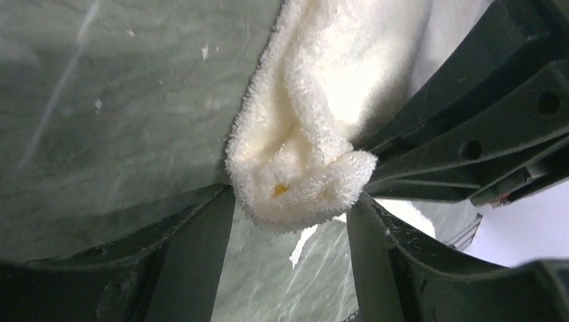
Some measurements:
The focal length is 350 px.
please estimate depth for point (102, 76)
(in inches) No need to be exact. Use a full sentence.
The z-distance from the camera to point (102, 76) is 4 in.
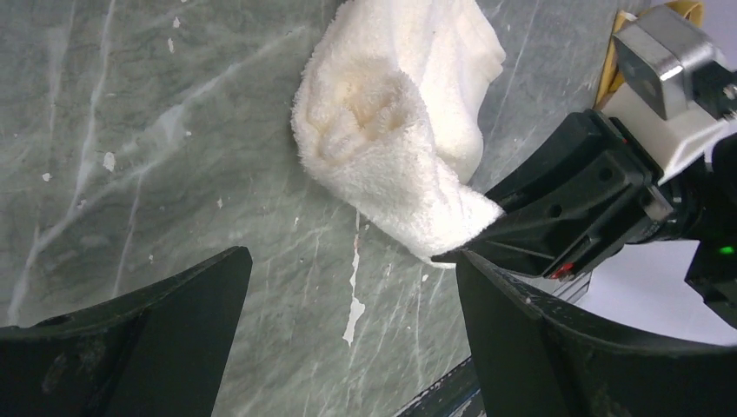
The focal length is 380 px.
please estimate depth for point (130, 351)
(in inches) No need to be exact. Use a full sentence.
The z-distance from the camera to point (130, 351) is 3 in.
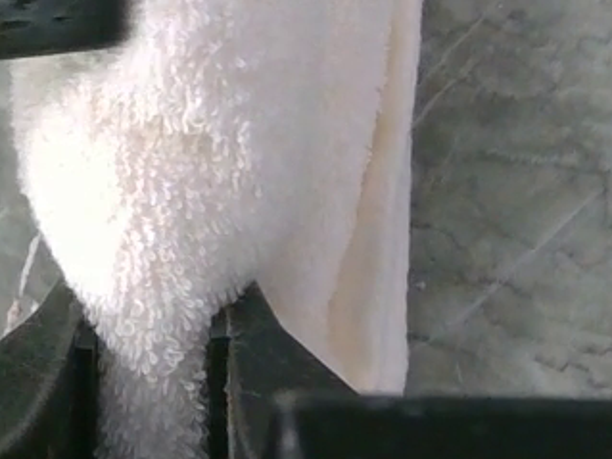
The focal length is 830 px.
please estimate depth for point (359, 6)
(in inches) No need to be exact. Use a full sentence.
The z-distance from the camera to point (359, 6) is 5 in.
